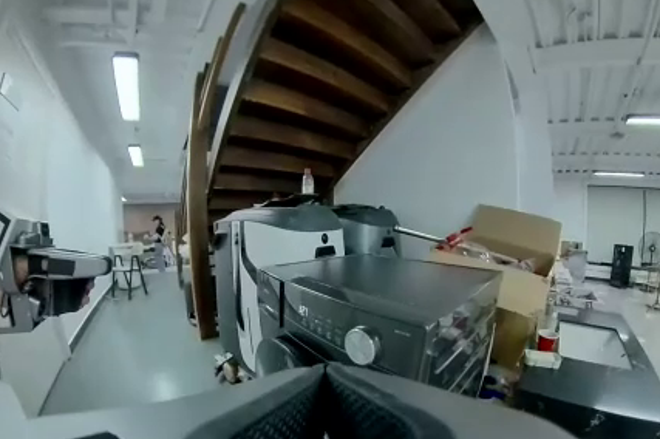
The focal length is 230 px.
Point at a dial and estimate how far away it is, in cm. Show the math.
Pixel: (362, 347)
Edge pixels: (343, 339), (379, 351)
Size in the image = sqrt((379 - 343)^2 + (351 - 339)^2) = 38 px
Real size ≈ 6.2 cm
Distance = focal length * real size / size in the image = 230 * 6.2 / 38 = 37.5 cm
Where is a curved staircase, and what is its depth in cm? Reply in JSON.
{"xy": [302, 50], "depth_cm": 113.4}
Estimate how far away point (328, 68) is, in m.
1.264
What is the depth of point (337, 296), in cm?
45.4
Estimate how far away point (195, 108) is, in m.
1.555
